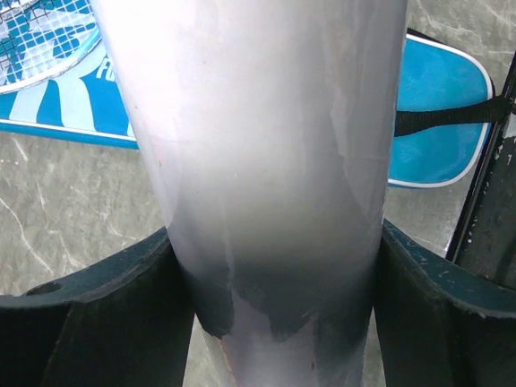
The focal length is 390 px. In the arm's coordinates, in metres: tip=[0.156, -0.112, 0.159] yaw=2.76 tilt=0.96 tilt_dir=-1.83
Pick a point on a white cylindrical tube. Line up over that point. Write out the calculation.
White cylindrical tube: pixel (253, 41)
Where the gripper would land: (288, 219)
Offset right in the image ≈ 0.014 m, after correcting for the viewing angle (in raw pixels, the point is left of the landing spot)
Offset up in the image ≈ 0.032 m
Image right, in the arm's axes = (cos(yaw), sin(yaw)) = (cos(2.76), sin(2.76)) = (-0.928, 0.372)
Image up, in the arm's axes = (-sin(yaw), cos(yaw)) = (-0.372, -0.928)
Move = offset right · image right + offset up · image up = 0.014 · (-0.928, 0.372) + 0.032 · (-0.372, -0.928) = (-0.025, -0.024) m
New position = tip + move = (0.156, -0.112) + (-0.025, -0.024) = (0.131, -0.136) m
Length of the move = √((-0.025)² + (-0.024)²) = 0.035 m
Lined up before moving (within 0.02 m)? 0.035 ≥ 0.02, so no
